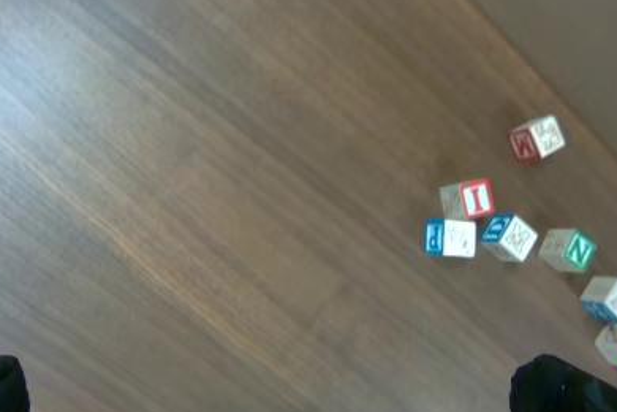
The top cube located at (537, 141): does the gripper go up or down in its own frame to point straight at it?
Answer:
Shift down.
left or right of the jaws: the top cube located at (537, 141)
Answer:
I'm going with right.
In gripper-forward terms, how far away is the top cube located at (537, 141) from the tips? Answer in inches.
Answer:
14.4 in forward.
